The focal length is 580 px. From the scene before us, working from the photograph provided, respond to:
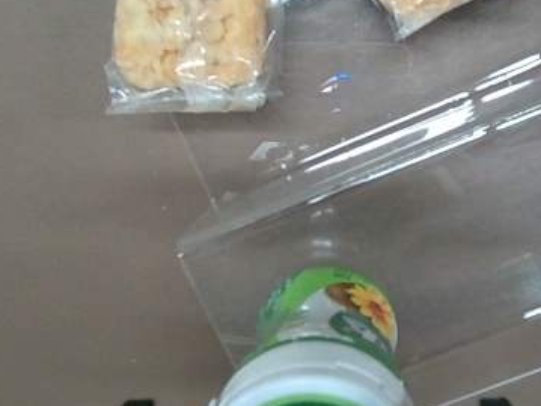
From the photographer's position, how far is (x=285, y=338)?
0.158 m

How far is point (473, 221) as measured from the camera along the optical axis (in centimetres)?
22.6

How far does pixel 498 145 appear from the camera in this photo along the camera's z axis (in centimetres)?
21.2

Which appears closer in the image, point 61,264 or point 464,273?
point 464,273

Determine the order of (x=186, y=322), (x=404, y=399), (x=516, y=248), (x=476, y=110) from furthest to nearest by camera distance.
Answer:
(x=186, y=322)
(x=476, y=110)
(x=516, y=248)
(x=404, y=399)

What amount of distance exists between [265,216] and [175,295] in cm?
12.0

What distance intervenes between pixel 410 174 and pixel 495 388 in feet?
0.522

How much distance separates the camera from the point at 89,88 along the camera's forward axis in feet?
1.007

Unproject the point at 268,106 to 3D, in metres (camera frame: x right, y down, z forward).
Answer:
(0.000, -0.048, 0.294)

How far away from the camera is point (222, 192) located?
30.7 centimetres

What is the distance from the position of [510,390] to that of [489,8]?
0.202 meters

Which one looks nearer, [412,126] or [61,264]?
[412,126]

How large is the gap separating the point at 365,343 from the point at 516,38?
0.607 ft

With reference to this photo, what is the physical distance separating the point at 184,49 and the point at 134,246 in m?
0.123

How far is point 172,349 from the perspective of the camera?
329 millimetres

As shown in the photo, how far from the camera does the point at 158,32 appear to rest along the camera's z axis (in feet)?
0.796

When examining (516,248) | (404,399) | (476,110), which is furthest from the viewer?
(476,110)

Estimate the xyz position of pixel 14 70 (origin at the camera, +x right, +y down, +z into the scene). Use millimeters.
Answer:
(-126, -66, 311)

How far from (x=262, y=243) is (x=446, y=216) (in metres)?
0.074

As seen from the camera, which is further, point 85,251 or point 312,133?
point 85,251

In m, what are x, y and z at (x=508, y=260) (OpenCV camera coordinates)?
(0.100, 0.024, 0.233)

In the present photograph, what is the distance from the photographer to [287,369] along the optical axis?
14.1 centimetres

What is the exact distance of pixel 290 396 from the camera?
136 mm
